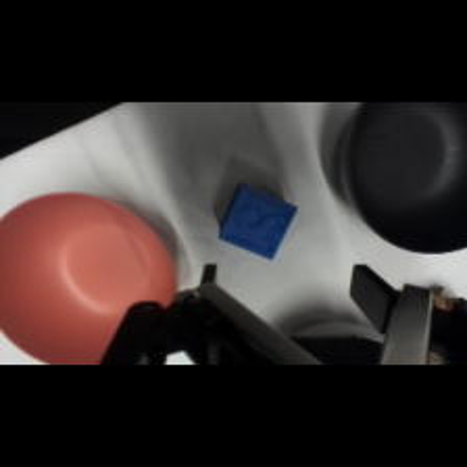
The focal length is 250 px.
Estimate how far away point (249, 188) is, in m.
0.222
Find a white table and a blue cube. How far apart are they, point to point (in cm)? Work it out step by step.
White table: at (303, 282), depth ≈ 29.0 cm
Blue cube: at (257, 222), depth ≈ 22.7 cm
Offset in the image plane ≈ 8.8 cm
Depth offset = 29.0 − 22.7 = 6.3 cm
Total distance = √(offset in the image plane² + depth offset²) = √(8.8² + 6.3²) = 10.8 cm
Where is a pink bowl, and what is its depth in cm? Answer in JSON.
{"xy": [84, 272], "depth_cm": 27.7}
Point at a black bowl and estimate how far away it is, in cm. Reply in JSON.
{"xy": [407, 171], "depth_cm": 26.6}
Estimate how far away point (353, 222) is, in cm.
27.7
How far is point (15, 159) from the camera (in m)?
0.254
